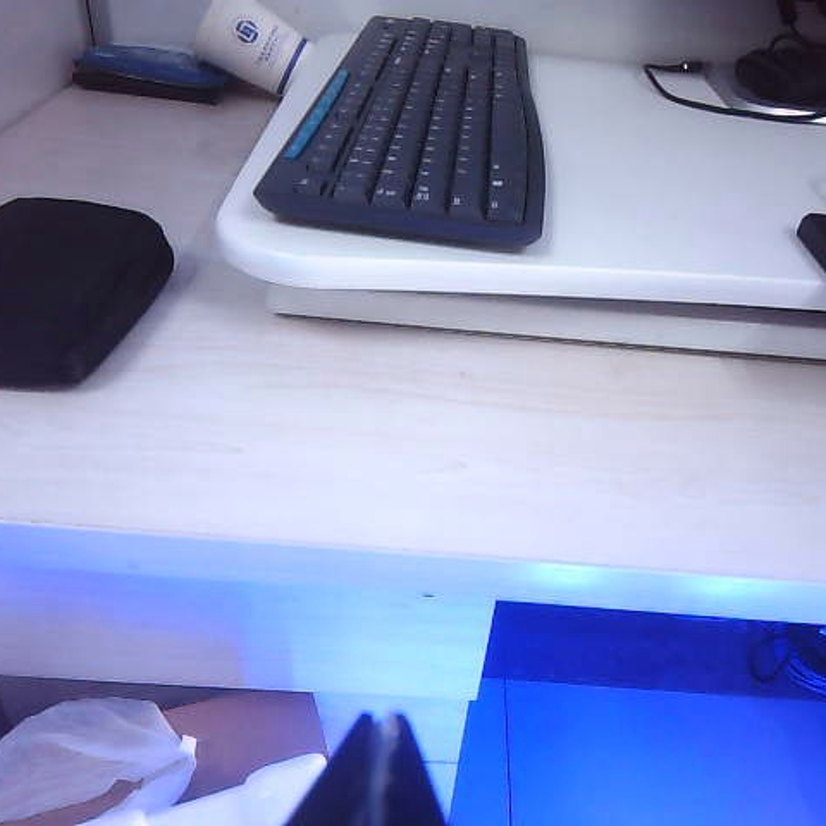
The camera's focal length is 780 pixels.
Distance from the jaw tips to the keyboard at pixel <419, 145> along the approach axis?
Around 40.3 centimetres forward.

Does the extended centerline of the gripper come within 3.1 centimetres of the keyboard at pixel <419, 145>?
yep

